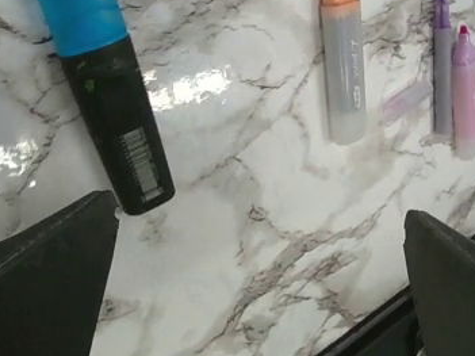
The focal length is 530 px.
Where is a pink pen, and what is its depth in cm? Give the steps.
Position in the image: (467, 58)
Opposite edges: (466, 27), (466, 159)
Size in pixels = 159 - 27 = 132 px
Physical size: about 9.9 cm
Distance from the camera = focal length * physical size / size in pixels = 530 * 9.9 / 132 = 39.8 cm
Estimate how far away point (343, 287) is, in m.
0.356
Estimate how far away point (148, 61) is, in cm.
22.2
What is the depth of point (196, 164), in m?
0.252
